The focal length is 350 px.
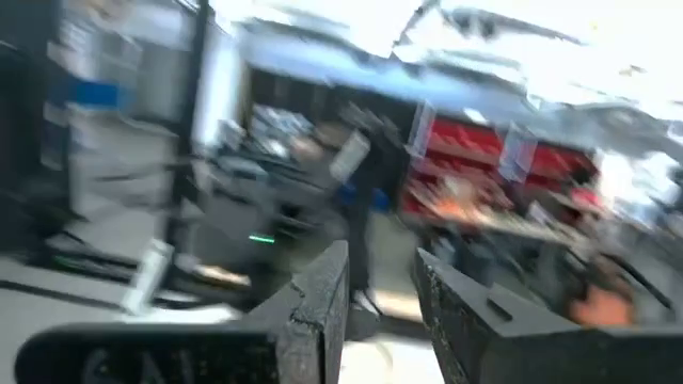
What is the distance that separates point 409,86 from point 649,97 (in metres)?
2.48

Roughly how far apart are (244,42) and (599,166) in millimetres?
4035

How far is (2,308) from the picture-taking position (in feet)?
5.18

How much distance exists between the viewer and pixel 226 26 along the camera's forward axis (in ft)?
12.36

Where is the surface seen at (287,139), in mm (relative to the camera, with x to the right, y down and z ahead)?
(-413, -404, 2584)

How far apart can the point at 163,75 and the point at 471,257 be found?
12.625 feet

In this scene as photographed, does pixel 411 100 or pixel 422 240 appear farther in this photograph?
pixel 411 100

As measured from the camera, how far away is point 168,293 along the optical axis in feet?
2.14

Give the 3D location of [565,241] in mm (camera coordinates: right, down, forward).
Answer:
(1868, 406, 2887)

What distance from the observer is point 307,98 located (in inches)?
149.24

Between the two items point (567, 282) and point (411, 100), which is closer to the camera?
point (567, 282)

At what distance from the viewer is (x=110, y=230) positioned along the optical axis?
2521mm

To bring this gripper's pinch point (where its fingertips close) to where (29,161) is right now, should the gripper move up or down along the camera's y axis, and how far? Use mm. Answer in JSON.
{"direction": "up", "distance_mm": 73}

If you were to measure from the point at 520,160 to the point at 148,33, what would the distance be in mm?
4323

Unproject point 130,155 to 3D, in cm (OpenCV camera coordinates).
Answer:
(-234.2, -42.1, 379.0)

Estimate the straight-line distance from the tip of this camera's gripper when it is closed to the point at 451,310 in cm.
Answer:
3.7

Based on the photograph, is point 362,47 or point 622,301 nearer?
point 622,301

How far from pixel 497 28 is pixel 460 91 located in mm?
687

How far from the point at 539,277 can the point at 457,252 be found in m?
1.11

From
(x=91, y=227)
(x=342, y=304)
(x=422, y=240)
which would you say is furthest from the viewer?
(x=422, y=240)

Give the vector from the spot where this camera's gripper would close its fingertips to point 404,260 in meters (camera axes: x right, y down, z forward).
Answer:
(0.564, 0.607, 3.096)

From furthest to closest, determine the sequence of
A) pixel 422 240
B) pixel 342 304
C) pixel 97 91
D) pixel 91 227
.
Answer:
1. pixel 97 91
2. pixel 422 240
3. pixel 91 227
4. pixel 342 304

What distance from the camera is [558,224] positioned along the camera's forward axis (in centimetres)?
326.7

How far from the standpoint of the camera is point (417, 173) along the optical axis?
3843 mm

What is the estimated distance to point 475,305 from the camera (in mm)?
66

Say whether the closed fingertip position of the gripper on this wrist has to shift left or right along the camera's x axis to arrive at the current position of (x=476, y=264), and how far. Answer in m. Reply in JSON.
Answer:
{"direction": "right", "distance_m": 1.093}

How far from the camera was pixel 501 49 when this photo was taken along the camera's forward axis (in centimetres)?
360.6
